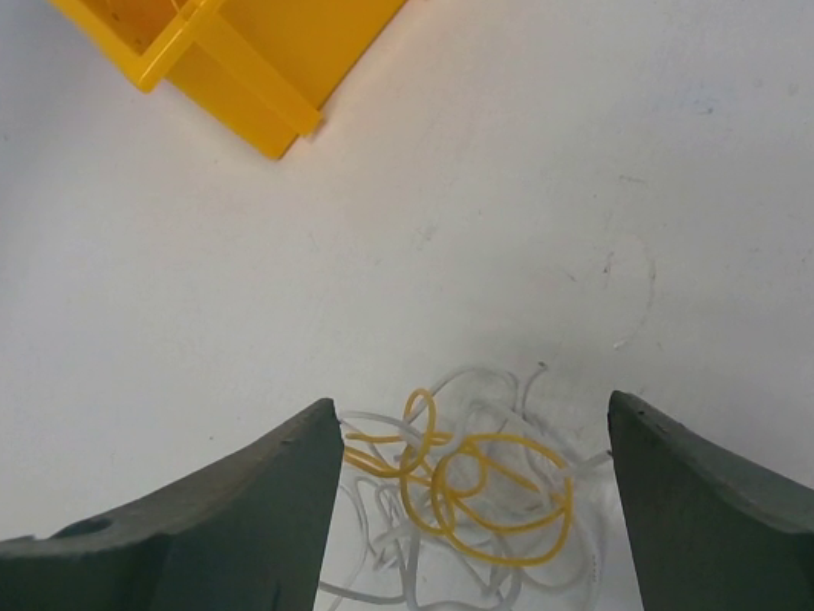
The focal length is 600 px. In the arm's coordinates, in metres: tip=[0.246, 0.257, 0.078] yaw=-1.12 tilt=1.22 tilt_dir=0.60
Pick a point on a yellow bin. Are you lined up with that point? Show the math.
Yellow bin: at (256, 40)
Where the gripper would land if lowered vertically: (550, 443)
Error right in the picture ~ -0.100 m
Error up in the picture ~ 0.162 m
Picture right, in the arm's axes = (cos(yaw), sin(yaw)) = (cos(-1.12), sin(-1.12)) = (0.436, -0.900)
Picture up, in the arm's axes = (-sin(yaw), cos(yaw)) = (0.900, 0.436)
Move = error right * picture right + error up * picture up = -0.100 * (0.436, -0.900) + 0.162 * (0.900, 0.436) = (0.102, 0.161) m
New position = tip + move = (0.246, 0.257) + (0.102, 0.161) = (0.348, 0.418) m
Distance to move = sqrt(0.102**2 + 0.161**2) = 0.191 m
Lined up (within 0.02 m)? 0.191 >= 0.02, so no
